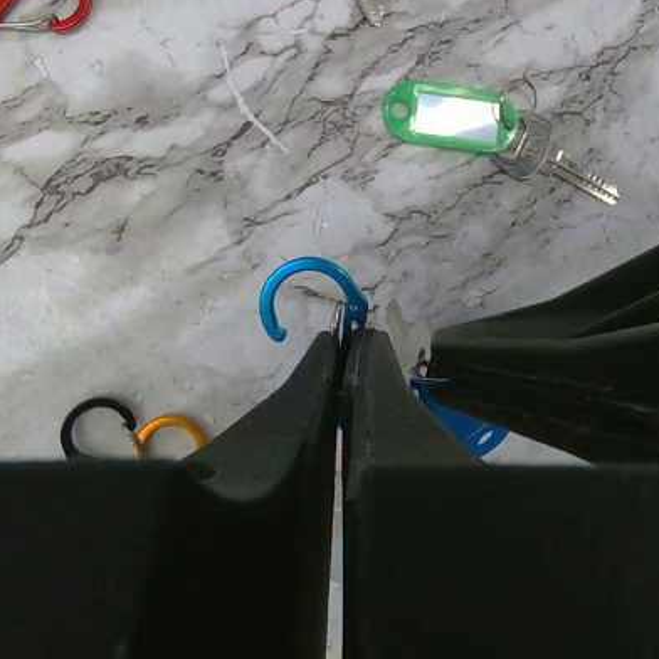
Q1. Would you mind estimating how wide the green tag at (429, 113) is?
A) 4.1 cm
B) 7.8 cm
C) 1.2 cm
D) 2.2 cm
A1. D

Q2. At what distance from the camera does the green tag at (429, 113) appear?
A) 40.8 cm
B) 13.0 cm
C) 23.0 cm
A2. C

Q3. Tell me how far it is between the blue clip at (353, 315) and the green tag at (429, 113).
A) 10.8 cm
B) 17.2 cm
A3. A

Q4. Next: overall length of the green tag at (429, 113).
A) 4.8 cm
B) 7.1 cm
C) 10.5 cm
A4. A

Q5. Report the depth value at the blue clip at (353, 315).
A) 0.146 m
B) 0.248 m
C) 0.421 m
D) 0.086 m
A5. A

